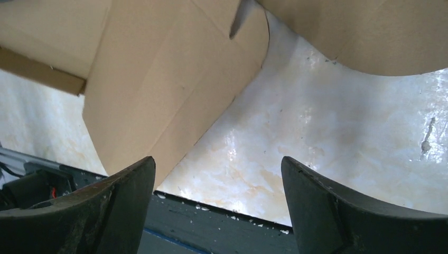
Prompt: How far is the cardboard strip near x=70, y=82 laterally from where the fingertips are (cm)? Format: JSON Positive means right.
Response: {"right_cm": -18.8}

Prompt: How far is the cardboard strip near x=70, y=82 from where the picture was taken (cm)? Format: JSON
Response: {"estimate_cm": 28.3}

